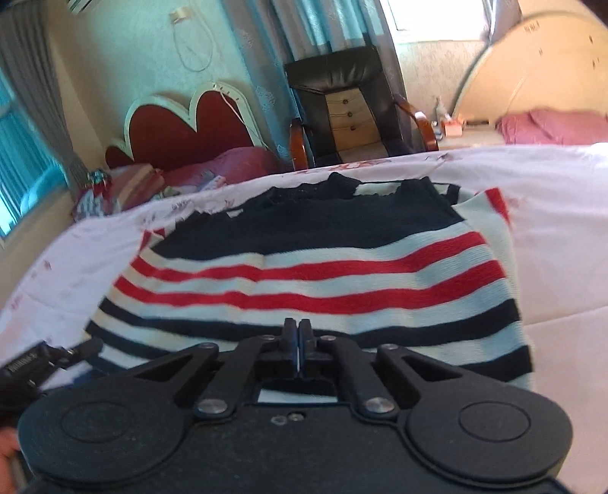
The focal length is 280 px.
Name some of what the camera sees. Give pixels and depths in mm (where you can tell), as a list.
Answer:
- white bed sheet (562, 212)
- red headboard (182, 129): 1596 mm
- black armchair (350, 106): 1130 mm
- small knitted sweater (312, 266): 250 mm
- cream headboard (532, 68)

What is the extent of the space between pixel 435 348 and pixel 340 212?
0.181m

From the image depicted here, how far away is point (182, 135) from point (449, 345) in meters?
1.908

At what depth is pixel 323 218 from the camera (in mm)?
303

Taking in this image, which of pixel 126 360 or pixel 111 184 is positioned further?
pixel 111 184

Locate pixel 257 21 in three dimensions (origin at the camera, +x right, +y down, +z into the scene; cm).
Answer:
(-20.1, -118.8, 103.6)

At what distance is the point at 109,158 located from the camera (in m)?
1.836

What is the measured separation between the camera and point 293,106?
52.94 inches

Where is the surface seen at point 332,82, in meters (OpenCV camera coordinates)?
(0.157, -0.790, 1.088)

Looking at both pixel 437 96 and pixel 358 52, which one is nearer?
pixel 358 52

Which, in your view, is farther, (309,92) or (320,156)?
(320,156)

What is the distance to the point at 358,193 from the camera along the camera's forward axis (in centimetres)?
32.5

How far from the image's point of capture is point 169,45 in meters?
1.251

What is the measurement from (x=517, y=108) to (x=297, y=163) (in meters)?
1.271

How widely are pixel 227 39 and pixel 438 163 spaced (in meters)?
1.546

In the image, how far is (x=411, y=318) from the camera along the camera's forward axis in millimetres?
183

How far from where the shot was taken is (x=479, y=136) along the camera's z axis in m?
1.096

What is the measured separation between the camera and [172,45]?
4.092 ft
